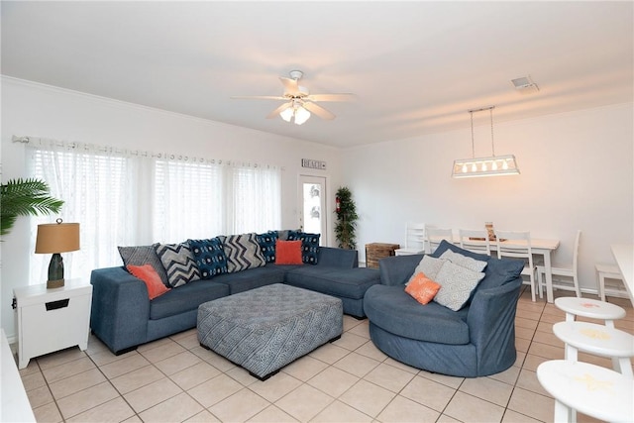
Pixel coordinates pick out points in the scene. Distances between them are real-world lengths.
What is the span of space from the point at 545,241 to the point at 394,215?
8.30 feet

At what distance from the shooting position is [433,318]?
245 cm

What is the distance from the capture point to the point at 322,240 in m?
6.59

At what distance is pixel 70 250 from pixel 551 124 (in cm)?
631

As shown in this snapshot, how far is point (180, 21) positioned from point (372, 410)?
2.97 meters

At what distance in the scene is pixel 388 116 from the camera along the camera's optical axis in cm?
442

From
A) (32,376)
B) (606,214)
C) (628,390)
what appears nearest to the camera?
(628,390)

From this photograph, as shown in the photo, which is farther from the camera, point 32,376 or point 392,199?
point 392,199

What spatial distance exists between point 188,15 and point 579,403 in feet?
9.48

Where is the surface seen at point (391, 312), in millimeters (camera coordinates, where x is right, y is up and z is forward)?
(660, -892, 2650)

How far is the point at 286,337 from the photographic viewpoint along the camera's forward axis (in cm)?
248

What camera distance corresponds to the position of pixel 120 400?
2.15 metres

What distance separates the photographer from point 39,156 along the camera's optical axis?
3.14 m

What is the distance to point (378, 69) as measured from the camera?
2863mm

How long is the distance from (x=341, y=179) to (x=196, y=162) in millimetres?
3563

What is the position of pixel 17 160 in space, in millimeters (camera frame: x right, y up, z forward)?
(-2996, 505, 3002)

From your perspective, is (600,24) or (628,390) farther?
(600,24)

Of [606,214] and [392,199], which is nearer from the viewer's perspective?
[606,214]

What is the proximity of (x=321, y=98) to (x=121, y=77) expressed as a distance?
204 cm

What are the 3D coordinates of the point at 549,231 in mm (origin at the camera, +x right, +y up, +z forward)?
(3570, -304, 4613)

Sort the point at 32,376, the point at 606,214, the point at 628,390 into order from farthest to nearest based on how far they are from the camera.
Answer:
the point at 606,214, the point at 32,376, the point at 628,390

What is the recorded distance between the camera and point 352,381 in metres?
2.34

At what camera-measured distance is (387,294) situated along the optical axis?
2.98 meters
